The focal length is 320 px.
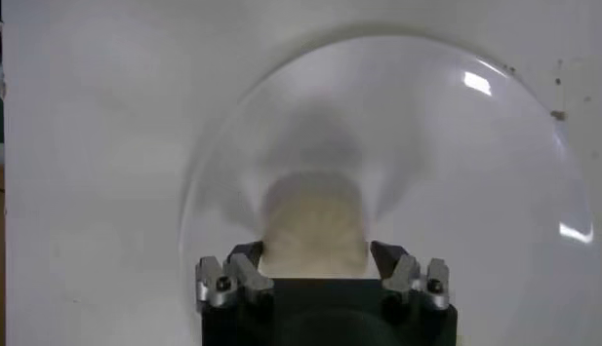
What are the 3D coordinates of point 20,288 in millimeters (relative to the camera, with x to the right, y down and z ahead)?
(-207, 86, 236)

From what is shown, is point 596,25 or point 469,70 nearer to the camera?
point 469,70

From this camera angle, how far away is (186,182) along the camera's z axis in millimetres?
246

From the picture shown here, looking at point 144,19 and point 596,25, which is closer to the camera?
point 144,19

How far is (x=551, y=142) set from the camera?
0.238m

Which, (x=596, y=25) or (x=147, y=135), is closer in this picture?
(x=147, y=135)

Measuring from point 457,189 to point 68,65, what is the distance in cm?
31.7

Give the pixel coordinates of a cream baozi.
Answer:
(314,221)

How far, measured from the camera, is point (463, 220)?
0.848ft

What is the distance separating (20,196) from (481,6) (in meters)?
0.395

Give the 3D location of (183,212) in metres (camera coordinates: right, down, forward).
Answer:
(-0.084, 0.029, 0.229)

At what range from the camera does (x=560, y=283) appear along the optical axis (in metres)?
0.249

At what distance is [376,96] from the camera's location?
0.798 ft

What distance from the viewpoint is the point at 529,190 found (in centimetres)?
24.9

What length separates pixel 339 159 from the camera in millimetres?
251

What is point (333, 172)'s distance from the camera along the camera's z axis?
0.251 metres

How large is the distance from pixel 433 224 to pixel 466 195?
0.036 m

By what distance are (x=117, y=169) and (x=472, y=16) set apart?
31.2 cm
